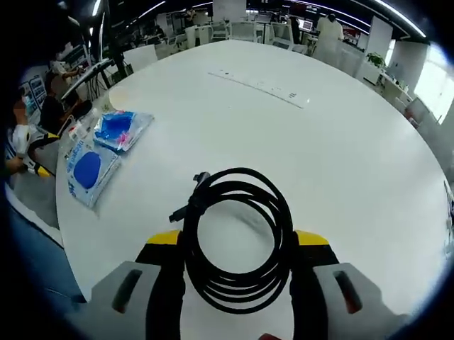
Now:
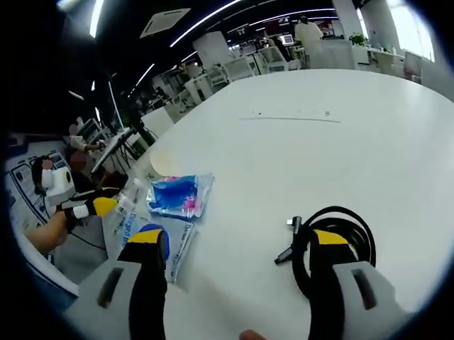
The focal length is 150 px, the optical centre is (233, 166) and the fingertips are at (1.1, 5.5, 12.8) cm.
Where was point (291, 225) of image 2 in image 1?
[197, 181]
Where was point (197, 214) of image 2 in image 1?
[124, 149]
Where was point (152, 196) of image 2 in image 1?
[99, 126]
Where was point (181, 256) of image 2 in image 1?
[101, 183]
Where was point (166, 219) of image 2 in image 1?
[103, 149]
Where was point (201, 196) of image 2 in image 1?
[133, 133]
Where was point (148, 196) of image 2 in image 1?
[96, 126]
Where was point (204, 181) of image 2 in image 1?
[141, 119]
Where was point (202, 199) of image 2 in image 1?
[134, 136]
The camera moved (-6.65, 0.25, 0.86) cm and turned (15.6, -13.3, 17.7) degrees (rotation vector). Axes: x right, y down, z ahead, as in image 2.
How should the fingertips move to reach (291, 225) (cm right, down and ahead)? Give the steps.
Match in image 1: (197, 181)
Lens distortion: too large to triangulate
Estimated depth ≈ 17.1 cm
Right of the camera ≈ 7.3 cm
Down from the camera ≈ 7.6 cm
From the fingertips = (right, down, depth) − fingertips = (7.3, 7.6, 17.1) − (1.1, 5.5, 12.8) = (6.2, 2.1, 4.3) cm
If I closed now, would that point be between the fingertips? no
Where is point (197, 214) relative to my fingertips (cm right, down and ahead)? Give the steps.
Match in image 1: (124, 149)
Lens distortion: too large to triangulate
Estimated depth ≈ 22.5 cm
Right of the camera ≈ -5.8 cm
Down from the camera ≈ 7.8 cm
From the fingertips = (right, down, depth) − fingertips = (-5.8, 7.8, 22.5) − (1.1, 5.5, 12.8) = (-6.9, 2.3, 9.7) cm
If I closed now, would that point be between the fingertips? no
